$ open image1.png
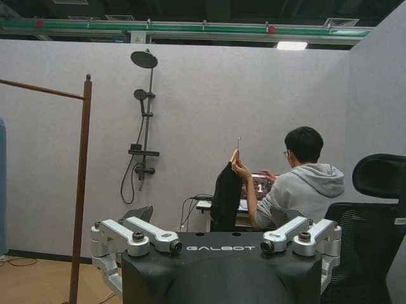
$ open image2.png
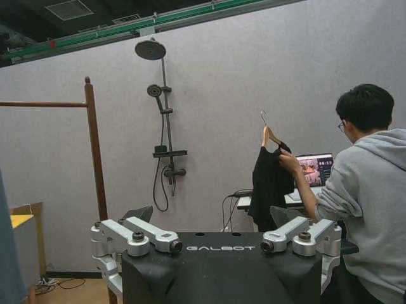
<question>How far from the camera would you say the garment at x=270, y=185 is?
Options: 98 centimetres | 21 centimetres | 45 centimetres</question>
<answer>98 centimetres</answer>
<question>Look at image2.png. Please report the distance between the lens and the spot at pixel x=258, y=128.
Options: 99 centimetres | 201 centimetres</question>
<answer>201 centimetres</answer>
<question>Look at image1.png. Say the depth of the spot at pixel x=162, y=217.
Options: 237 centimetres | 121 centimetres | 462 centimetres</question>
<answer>237 centimetres</answer>
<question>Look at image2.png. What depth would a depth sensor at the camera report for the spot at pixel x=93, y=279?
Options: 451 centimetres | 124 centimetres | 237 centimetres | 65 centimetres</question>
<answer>237 centimetres</answer>
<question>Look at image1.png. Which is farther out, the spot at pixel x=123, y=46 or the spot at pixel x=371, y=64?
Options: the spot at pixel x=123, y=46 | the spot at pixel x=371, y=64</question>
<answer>the spot at pixel x=123, y=46</answer>
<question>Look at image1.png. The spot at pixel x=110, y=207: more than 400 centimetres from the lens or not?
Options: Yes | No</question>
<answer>No</answer>
